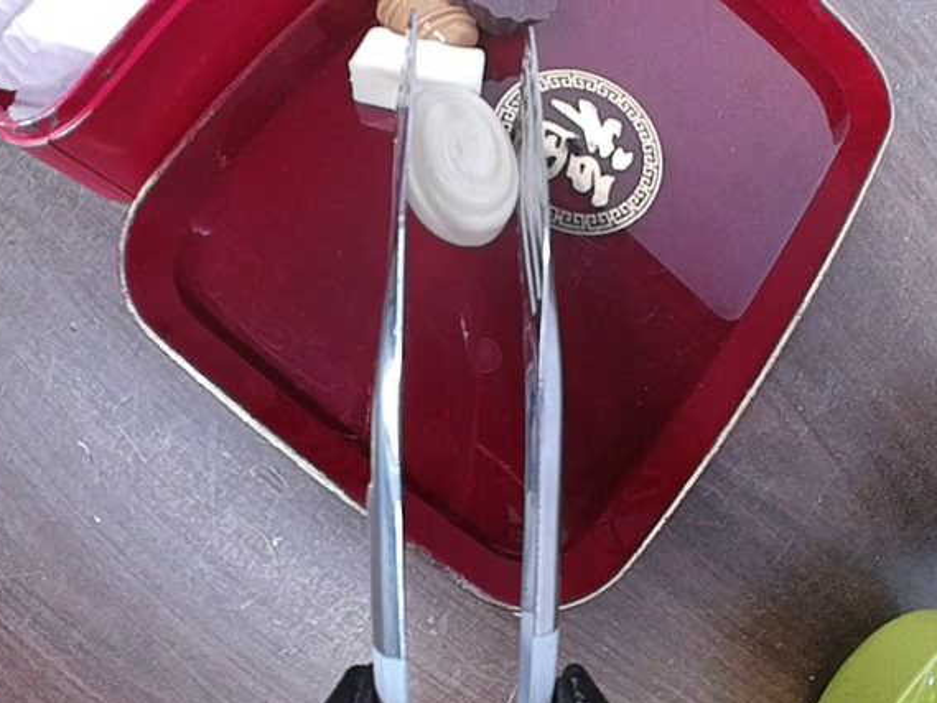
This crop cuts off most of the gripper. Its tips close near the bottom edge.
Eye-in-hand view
**Question:** In tool terms, how much left/right and up/down until the tool tip points at the dark red tray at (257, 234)? Roughly is fine.
**Answer:** left 0.06 m; up 0.07 m

**Question:** Compute the distance from the fingertips to the white block at (377, 61). Roughly is fine.
**Answer:** approximately 0.15 m

**Question:** how far ahead along the gripper direction is the dark red tray
Roughly is fine.
**Answer:** approximately 0.09 m

